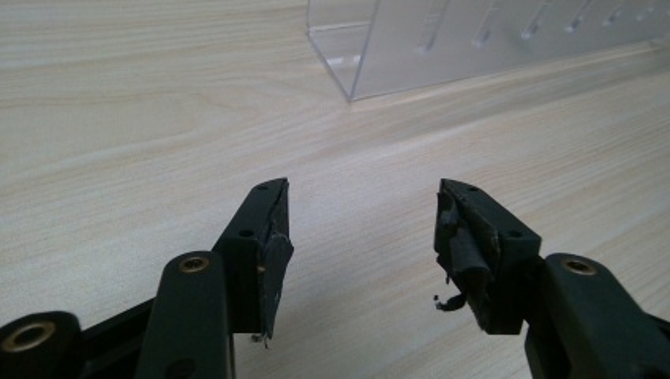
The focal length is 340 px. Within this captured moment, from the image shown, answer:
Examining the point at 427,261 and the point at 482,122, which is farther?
the point at 482,122

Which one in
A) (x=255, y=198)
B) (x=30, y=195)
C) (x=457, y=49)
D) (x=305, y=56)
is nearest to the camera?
(x=255, y=198)

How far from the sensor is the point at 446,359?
12.9 centimetres

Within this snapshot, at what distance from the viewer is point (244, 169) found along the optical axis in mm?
158

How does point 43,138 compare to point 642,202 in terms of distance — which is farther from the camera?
point 642,202

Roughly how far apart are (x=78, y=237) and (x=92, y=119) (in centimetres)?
6.1

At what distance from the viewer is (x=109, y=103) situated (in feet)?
0.542

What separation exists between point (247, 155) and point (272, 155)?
12 millimetres

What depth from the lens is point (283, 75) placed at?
0.648ft

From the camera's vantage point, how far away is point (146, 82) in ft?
0.578

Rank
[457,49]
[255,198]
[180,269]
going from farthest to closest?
[457,49]
[255,198]
[180,269]

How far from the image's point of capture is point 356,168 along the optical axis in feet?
0.559

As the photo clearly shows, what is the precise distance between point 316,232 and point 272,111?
0.240 feet

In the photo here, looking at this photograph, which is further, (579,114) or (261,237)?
(579,114)

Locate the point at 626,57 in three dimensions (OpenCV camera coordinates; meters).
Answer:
(0.238, -0.106, 0.275)

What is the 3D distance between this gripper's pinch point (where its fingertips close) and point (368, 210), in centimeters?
4.6

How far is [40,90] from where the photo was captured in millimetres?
162

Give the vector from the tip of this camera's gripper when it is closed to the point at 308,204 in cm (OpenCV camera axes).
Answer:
(-2.2, 0.0, 4.2)

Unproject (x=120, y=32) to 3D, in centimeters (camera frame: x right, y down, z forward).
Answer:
(-12.1, -8.9, 19.3)

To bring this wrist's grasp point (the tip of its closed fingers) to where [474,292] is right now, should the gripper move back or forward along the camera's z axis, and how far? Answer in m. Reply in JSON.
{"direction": "back", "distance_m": 0.033}

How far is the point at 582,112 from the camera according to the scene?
23.0 cm

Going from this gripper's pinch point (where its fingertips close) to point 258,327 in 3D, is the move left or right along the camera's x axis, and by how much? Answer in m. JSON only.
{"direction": "left", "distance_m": 0.027}

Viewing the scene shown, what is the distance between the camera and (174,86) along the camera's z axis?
0.178 m

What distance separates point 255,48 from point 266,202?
0.151 m

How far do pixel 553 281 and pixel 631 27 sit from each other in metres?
0.291

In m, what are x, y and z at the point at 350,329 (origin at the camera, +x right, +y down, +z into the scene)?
(0.006, 0.053, 0.129)

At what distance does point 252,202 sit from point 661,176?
0.832ft
